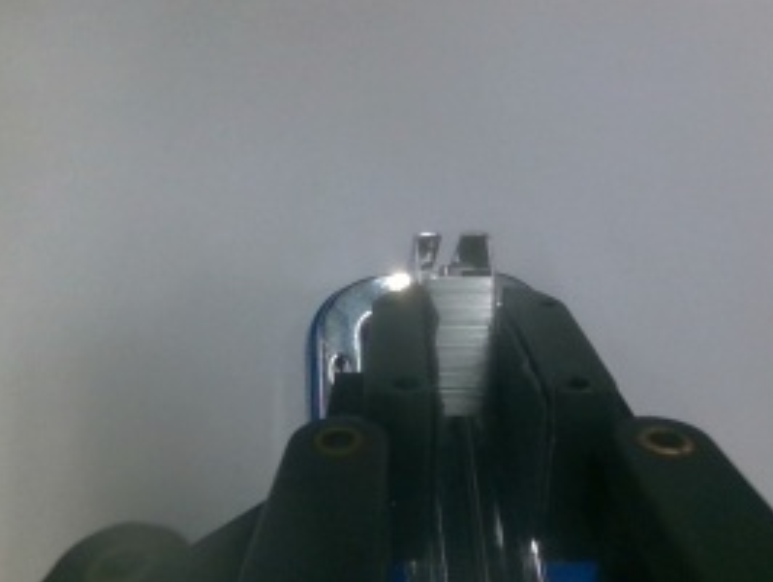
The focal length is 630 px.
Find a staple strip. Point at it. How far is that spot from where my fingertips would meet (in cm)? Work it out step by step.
Where the fingertips would meet: at (455, 338), depth ≈ 11.2 cm
Staple strip: at (460, 362), depth ≈ 9.6 cm
Ahead = object depth − fingertip depth = 9.6 − 11.2 = -1.6 cm
Right of the fingertips ≈ -0.1 cm
Down from the fingertips ≈ 0.3 cm
Total distance = √(ahead² + right² + down²) = √((-1.6)² + (-0.1)² + 0.3²) = 1.6 cm
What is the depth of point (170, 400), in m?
0.144
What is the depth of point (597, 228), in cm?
17.2
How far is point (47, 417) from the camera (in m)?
0.140
